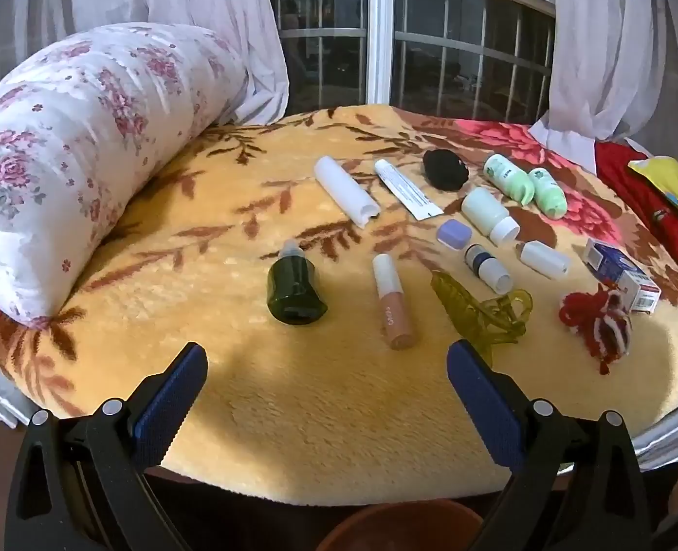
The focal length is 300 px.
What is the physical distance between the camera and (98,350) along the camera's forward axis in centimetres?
15.0

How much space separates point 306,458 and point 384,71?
69.6 centimetres

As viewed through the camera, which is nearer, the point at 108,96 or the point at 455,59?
the point at 108,96

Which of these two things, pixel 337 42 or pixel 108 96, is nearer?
pixel 108 96

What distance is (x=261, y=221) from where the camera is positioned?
1.004 ft

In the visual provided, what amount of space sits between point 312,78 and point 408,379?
0.782 metres

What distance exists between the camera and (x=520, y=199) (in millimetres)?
359

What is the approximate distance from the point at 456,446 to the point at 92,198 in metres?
0.326

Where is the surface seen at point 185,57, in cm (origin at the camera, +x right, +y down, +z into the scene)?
(-23.1, -33.0, 32.0)

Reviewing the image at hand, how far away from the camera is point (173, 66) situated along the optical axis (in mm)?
293

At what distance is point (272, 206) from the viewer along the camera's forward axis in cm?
32.6

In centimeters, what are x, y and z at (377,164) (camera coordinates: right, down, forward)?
(5.2, -14.6, 37.6)

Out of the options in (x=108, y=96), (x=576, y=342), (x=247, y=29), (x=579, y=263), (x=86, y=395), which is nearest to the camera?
(x=86, y=395)

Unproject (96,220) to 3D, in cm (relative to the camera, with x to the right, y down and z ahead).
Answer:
(-21.7, -4.7, 20.0)

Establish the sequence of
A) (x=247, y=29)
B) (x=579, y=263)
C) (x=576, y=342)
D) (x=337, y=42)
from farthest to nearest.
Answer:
(x=337, y=42) > (x=247, y=29) > (x=579, y=263) > (x=576, y=342)

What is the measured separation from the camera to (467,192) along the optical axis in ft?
1.227

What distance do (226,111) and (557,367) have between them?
68.4 cm

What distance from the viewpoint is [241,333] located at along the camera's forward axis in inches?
7.11

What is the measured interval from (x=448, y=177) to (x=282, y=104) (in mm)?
439

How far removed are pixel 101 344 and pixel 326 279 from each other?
0.176 m

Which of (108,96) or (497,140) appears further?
(497,140)

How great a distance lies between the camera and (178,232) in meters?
0.280

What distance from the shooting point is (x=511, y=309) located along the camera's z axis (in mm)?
171
